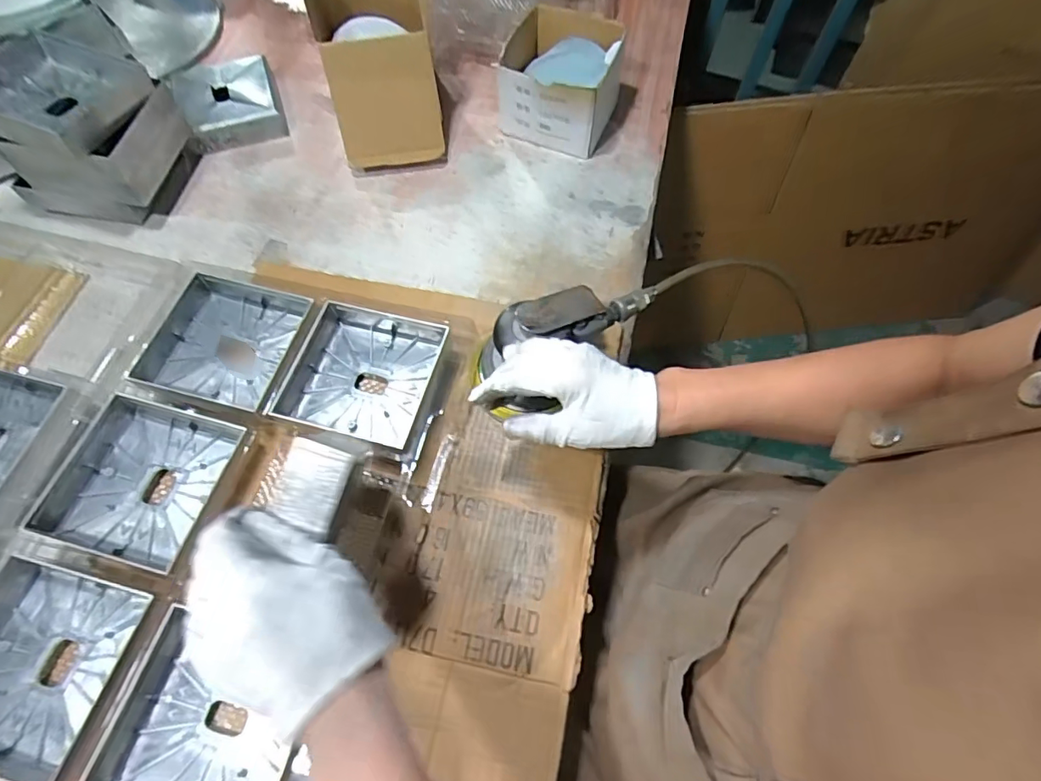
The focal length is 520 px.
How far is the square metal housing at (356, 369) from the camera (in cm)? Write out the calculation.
Endpoints: (301, 353), (427, 391)
Actual span ≈ 13.2 cm
Span in pixels = √((427 − 301)² + (391 − 353)²) = 132 px
Depth = focal length × actual span ÷ span in pixels = 520 × 13.2 ÷ 132 = 52.0 cm
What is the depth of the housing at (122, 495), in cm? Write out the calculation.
Endpoints: (26, 527), (243, 430)
Actual span ≈ 21.5 cm
Span in pixels = √((243 − 26)² + (527 − 430)²) = 238 px
Depth = focal length × actual span ÷ span in pixels = 520 × 21.5 ÷ 238 = 47.0 cm
